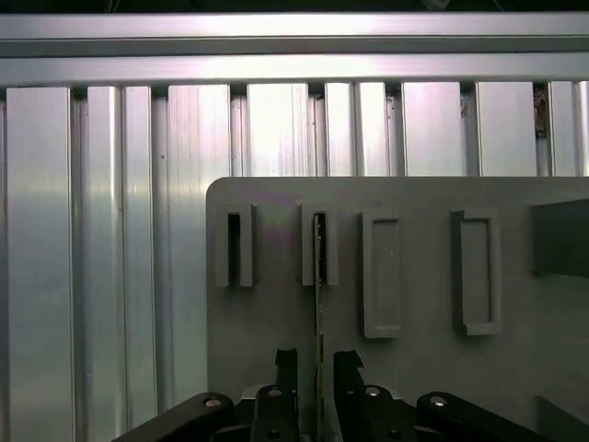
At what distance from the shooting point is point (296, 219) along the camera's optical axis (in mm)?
176

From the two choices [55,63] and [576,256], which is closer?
[576,256]

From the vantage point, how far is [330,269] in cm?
15.5

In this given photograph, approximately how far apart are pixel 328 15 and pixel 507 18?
9.6 cm

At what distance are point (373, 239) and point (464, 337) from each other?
0.07m

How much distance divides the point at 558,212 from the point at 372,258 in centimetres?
8.6

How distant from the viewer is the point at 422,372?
17.6 centimetres

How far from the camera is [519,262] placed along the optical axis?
0.18 m

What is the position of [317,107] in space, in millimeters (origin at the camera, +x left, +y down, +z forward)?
(-12, -62, 190)

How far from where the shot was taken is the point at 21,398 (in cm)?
17.5

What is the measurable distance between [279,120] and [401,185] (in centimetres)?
7.0

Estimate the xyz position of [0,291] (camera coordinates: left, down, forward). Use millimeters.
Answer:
(145, 32, 177)

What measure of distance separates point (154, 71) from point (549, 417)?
25.6cm

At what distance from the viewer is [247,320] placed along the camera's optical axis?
175mm

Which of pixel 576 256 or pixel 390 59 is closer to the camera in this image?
pixel 576 256

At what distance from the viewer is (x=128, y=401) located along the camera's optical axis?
0.585ft

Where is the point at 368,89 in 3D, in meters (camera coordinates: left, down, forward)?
(-0.039, -0.070, 0.188)

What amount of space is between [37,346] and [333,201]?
162mm

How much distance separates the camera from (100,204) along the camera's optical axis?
7.13 inches

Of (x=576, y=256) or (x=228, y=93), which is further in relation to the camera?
(x=228, y=93)

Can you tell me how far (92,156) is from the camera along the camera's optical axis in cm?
18.1
